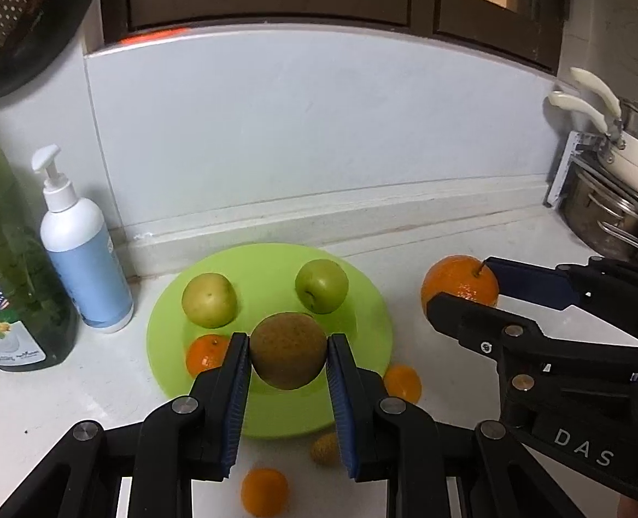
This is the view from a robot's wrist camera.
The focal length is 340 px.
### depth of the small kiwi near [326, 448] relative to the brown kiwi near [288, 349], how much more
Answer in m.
0.097m

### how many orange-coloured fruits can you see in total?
there are four orange-coloured fruits.

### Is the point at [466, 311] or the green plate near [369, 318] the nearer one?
the point at [466, 311]

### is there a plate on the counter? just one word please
yes

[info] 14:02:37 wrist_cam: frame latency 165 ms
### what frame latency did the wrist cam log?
the logged frame latency was 165 ms.

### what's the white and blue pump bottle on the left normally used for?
dispensing liquid like soap or lotion

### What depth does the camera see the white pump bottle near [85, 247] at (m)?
0.219m

